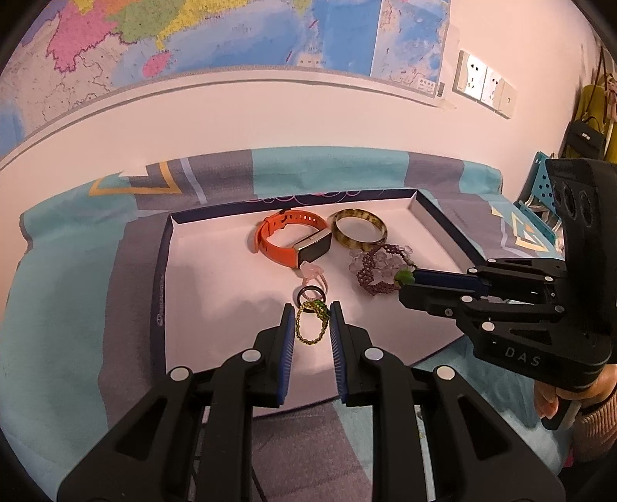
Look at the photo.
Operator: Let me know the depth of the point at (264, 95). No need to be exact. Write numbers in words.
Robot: ten inches
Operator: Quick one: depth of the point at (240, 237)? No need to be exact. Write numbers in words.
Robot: nine inches
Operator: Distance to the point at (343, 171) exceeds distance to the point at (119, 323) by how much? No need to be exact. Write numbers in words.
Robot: seven inches
